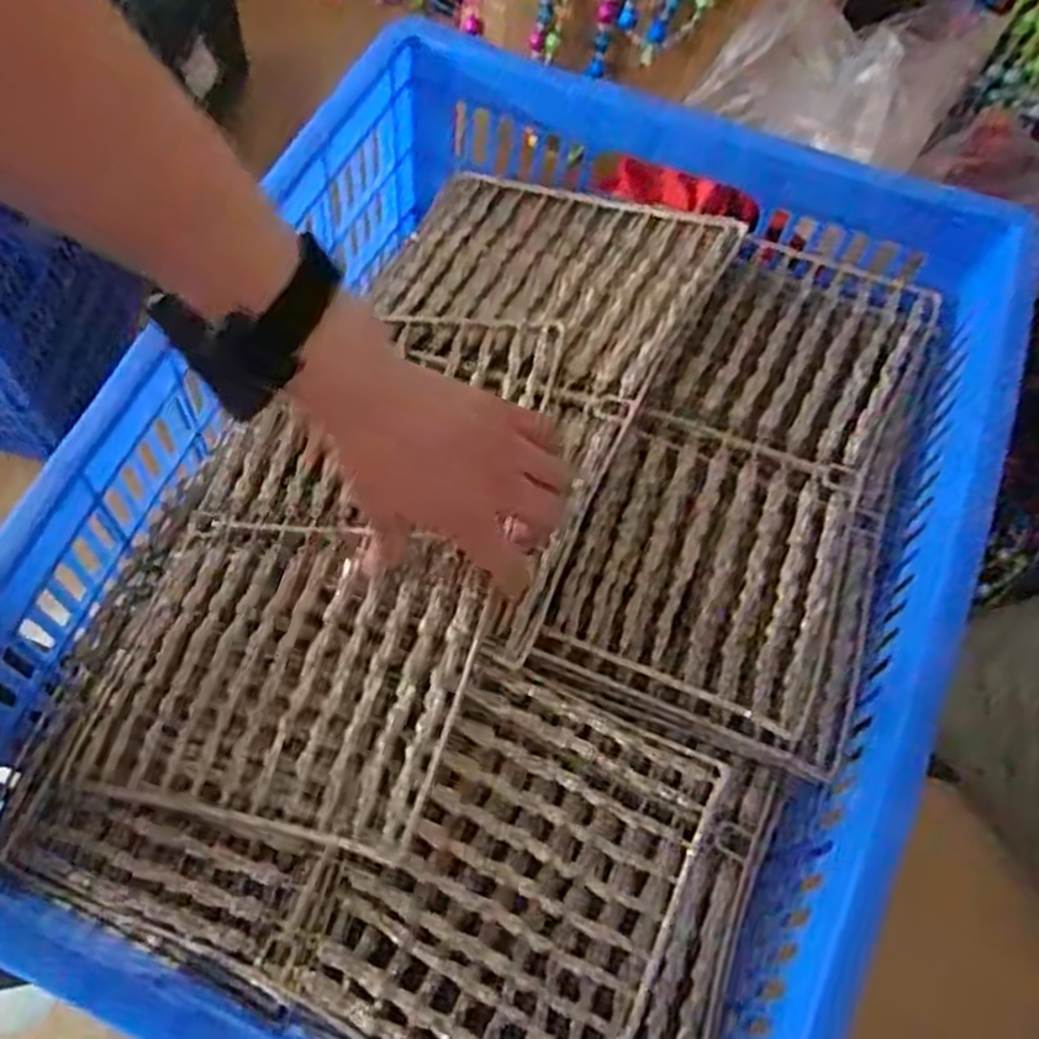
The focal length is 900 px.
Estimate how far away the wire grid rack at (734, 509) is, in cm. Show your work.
Endpoints: (845, 272), (692, 739)
Physical span ≈ 32.0 cm
Span in the image = √((845 − 692)² + (739 − 272)²) = 491 px
Distance = focal length × physical span / span in the image = 900 × 32.0 / 491 = 58.7 cm
